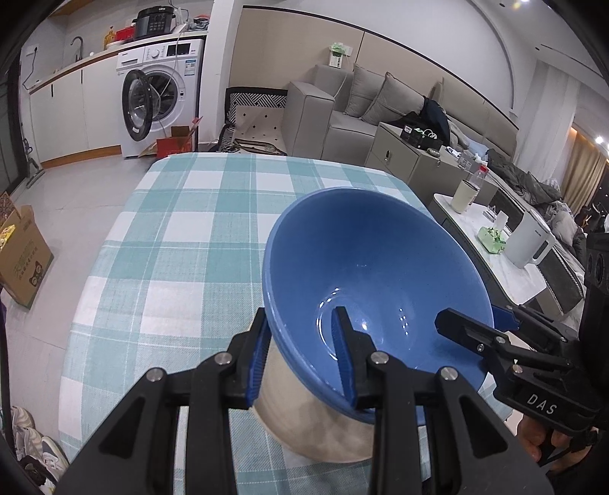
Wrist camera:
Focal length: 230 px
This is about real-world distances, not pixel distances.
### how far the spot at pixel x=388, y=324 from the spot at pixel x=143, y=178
529 mm.

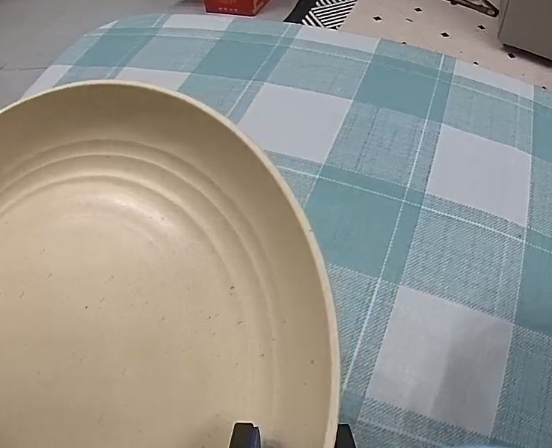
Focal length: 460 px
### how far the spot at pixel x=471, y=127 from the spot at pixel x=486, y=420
231 mm.

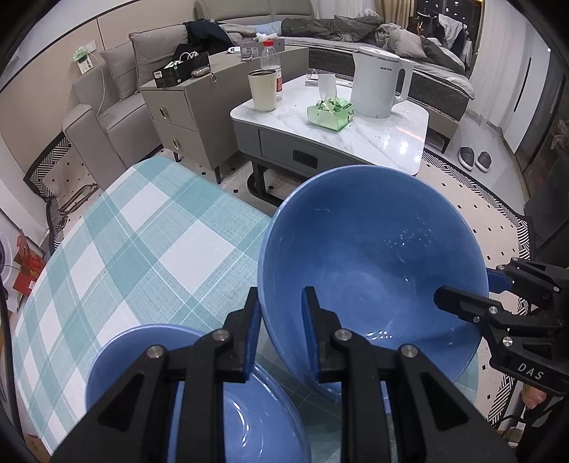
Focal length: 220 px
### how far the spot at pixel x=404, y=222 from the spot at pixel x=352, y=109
522 mm.

